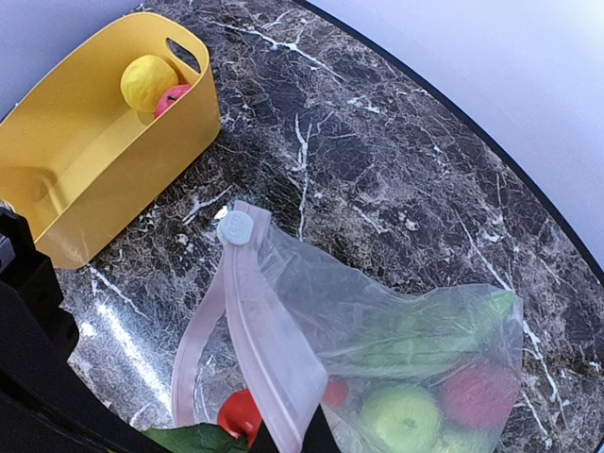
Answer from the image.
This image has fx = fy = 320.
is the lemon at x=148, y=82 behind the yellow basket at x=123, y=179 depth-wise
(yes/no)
Yes

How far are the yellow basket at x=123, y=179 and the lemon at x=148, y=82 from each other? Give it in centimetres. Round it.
About 15 centimetres

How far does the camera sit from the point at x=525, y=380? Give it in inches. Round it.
About 11 inches

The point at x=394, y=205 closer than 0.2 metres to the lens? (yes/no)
No

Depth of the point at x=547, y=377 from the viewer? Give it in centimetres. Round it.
About 28 centimetres

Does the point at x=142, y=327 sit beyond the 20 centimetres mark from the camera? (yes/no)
Yes

